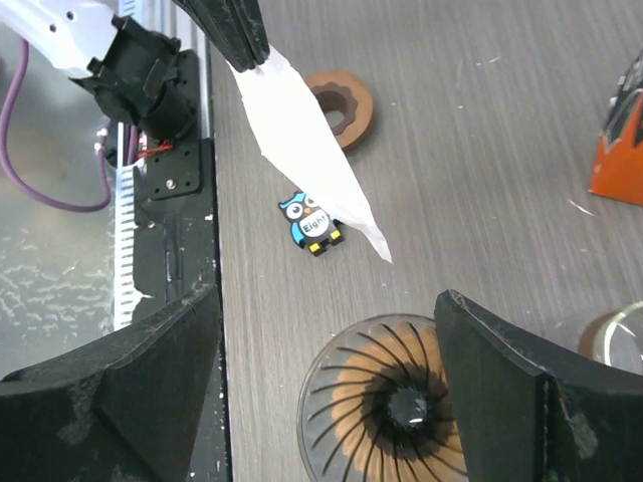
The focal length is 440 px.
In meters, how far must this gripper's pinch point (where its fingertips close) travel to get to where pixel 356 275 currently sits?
0.299

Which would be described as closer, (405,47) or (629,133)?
(629,133)

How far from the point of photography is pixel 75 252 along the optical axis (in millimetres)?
535

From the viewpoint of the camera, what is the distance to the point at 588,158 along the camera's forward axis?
0.419m

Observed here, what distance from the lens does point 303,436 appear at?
226mm

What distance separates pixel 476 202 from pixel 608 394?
1.316 ft

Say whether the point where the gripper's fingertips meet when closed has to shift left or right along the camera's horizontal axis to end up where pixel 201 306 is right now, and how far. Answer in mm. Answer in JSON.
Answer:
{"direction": "left", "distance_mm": 38}

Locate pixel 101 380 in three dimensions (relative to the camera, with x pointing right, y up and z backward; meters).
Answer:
(-0.038, -0.024, -0.076)

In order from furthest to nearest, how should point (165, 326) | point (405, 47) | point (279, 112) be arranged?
point (405, 47), point (279, 112), point (165, 326)

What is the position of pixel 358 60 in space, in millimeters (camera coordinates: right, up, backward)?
(44, 212, -512)

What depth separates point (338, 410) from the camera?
0.253m

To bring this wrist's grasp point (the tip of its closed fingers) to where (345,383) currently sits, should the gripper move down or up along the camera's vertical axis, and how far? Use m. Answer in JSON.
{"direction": "down", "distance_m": 0.064}

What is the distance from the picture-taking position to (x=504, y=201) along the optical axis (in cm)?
42.8

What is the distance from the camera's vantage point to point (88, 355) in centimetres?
8.8

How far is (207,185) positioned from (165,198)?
53mm

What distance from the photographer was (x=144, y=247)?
20.20 inches

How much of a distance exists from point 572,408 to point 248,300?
16.60 inches

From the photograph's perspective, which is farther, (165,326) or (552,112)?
(552,112)

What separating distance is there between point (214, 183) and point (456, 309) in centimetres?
43.9

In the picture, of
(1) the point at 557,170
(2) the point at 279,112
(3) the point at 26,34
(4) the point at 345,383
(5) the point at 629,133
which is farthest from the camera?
(1) the point at 557,170

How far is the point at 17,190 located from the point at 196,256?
11.35 inches

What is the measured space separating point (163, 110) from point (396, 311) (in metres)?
0.332

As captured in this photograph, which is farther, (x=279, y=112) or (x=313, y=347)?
(x=313, y=347)

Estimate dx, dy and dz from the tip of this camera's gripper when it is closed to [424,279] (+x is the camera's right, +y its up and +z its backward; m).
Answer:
(0.100, -0.019, -0.279)

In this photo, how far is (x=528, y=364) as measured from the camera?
81mm

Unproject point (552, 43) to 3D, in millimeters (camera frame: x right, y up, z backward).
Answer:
(249, 213, -459)

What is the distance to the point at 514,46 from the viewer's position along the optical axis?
0.469m
